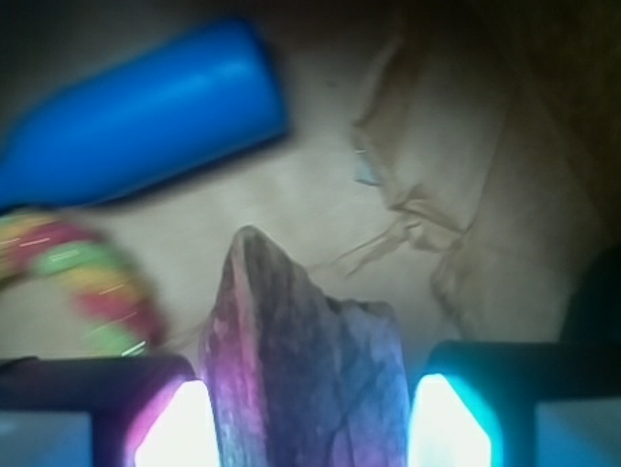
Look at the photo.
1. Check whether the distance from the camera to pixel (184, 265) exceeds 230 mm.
No.
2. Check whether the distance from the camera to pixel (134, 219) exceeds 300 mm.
No.
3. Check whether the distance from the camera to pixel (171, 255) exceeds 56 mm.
Yes.
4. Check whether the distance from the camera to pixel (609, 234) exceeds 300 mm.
No.
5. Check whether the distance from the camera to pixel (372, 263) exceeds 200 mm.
No.
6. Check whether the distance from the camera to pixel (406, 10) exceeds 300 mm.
No.
